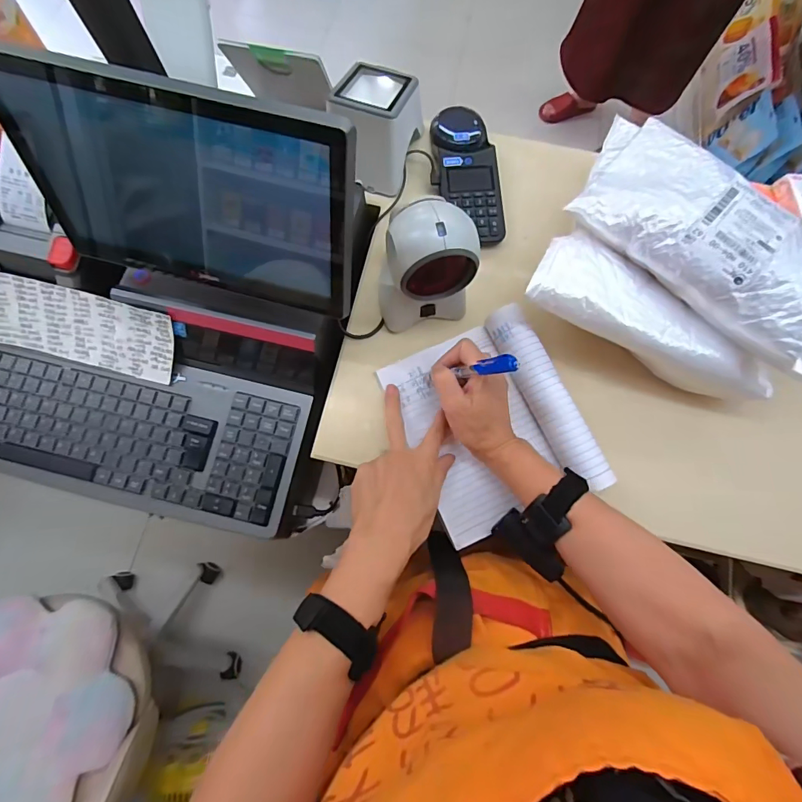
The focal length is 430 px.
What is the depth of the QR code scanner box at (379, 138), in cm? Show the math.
Edges: (373, 64), (373, 194)
Actual size ≈ 16.0 cm
Size in the image = 194 - 64 = 130 px
Depth = focal length · actual size / size in the image = 430 · 16.0 / 130 = 52.9 cm
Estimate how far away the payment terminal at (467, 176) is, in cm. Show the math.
Edges: (464, 106), (482, 247)
Actual size ≈ 18.8 cm
Size in the image = √((482 - 464)² + (247 - 106)²) = 142 px
Depth = focal length · actual size / size in the image = 430 · 18.8 / 142 = 56.9 cm
